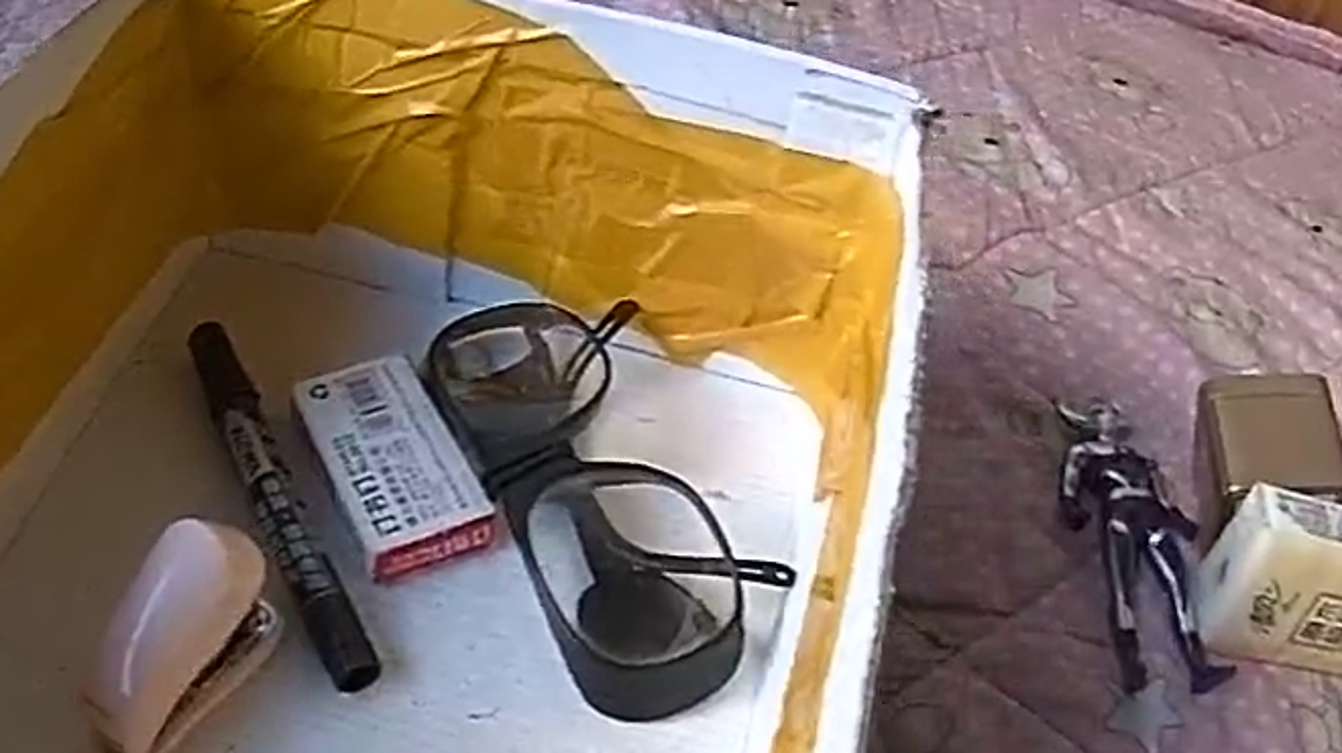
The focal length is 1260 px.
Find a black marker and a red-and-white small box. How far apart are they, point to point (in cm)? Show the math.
Black marker: at (284, 509), depth ≈ 32.6 cm
Red-and-white small box: at (396, 479), depth ≈ 33.8 cm
Gap across the image ≈ 3.0 cm
Depth gap = 33.8 - 32.6 = 1.2 cm
Straight-line distance = sqrt(gap across the image^2 + depth gap^2) = sqrt(3.0^2 + 1.2^2) = 3.2 cm
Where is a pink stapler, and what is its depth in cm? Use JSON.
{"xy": [182, 642], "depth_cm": 27.8}
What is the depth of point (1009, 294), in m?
0.470
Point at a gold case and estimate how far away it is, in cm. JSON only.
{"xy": [1271, 438], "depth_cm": 37.7}
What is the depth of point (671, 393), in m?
0.396
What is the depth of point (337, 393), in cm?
35.2
